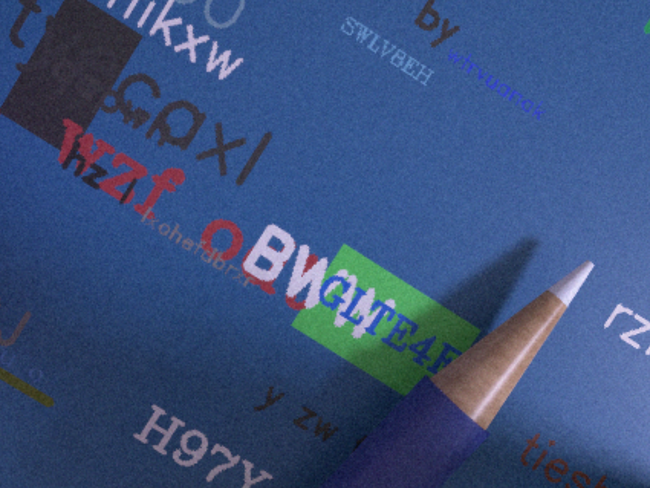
the marker seen at column 396, row 468 range from camera (cm): 17
camera range to the surface at column 410, row 46 (cm): 18
depth to the surface at column 465, row 390 (cm): 17
range to the surface at column 193, row 442 (cm): 18
